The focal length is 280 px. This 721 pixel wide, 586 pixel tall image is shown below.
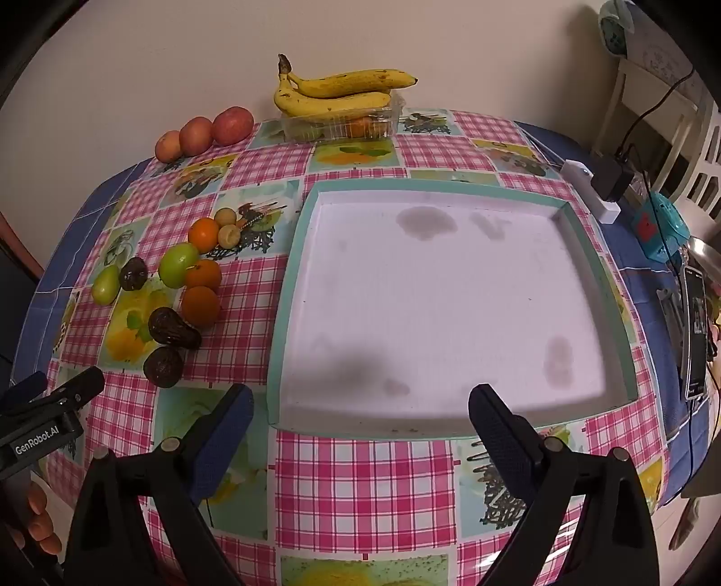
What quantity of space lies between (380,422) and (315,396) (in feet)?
0.162

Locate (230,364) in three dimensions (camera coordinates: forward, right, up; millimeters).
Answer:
(205, -105, -45)

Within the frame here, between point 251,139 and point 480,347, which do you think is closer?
point 480,347

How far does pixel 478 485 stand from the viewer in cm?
14.9

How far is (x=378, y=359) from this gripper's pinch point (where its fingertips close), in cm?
7.0

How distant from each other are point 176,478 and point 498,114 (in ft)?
2.171

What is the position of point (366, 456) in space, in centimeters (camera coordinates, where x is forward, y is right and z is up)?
(16.7, 0.5, -9.9)

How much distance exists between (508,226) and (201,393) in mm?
334

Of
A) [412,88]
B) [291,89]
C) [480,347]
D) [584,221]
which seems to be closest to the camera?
[480,347]

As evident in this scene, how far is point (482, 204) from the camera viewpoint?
265 millimetres

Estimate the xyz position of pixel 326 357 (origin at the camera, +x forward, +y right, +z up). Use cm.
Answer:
(20.1, -2.4, -3.5)

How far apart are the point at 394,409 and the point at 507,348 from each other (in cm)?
10.1

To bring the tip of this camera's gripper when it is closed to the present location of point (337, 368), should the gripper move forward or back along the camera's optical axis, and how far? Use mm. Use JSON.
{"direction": "forward", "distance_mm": 68}

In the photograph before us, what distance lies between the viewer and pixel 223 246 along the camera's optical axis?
0.845ft

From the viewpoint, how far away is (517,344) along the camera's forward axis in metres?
0.195

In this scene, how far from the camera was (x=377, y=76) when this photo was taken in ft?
0.979

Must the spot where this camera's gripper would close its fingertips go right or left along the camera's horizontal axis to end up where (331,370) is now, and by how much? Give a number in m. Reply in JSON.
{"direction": "left", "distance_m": 0.021}

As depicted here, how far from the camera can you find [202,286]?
0.688 feet

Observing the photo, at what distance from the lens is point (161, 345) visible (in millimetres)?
215

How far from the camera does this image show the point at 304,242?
244 mm

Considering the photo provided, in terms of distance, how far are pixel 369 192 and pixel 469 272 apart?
13.1 centimetres

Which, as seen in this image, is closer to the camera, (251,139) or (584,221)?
(584,221)

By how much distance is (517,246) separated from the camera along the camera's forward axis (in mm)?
241

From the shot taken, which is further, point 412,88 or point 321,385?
point 412,88

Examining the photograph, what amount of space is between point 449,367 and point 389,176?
0.733 ft

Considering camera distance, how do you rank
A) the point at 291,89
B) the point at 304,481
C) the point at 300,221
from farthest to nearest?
the point at 291,89 > the point at 300,221 > the point at 304,481

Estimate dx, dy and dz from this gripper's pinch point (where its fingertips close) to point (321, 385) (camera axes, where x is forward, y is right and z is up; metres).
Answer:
(0.062, -0.028, -0.018)
